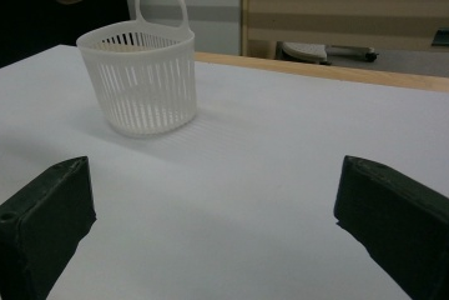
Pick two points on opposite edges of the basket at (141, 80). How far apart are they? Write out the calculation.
Physical span: about 11.1 cm
Edges: (93, 83), (193, 54)
Span in the image = sqrt((193 - 93)^2 + (83 - 54)^2) = 104 px
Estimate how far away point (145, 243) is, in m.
0.196
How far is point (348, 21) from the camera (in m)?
1.183
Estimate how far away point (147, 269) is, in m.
0.179
